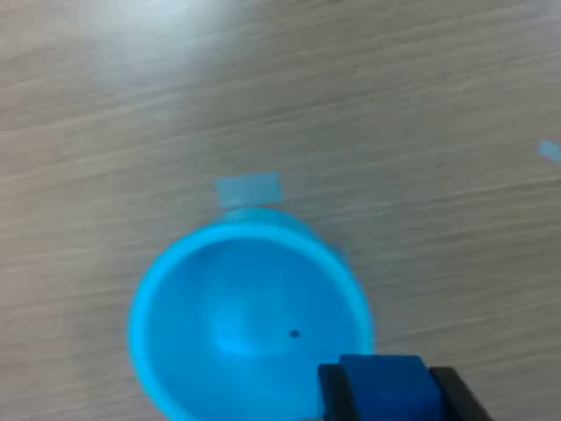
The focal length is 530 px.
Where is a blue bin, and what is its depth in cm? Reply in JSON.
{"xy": [248, 303], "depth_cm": 28.9}
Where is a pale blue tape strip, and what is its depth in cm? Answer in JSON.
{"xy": [252, 189], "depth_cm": 28.1}
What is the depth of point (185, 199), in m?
0.283
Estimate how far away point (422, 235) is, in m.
0.285
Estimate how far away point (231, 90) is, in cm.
27.1
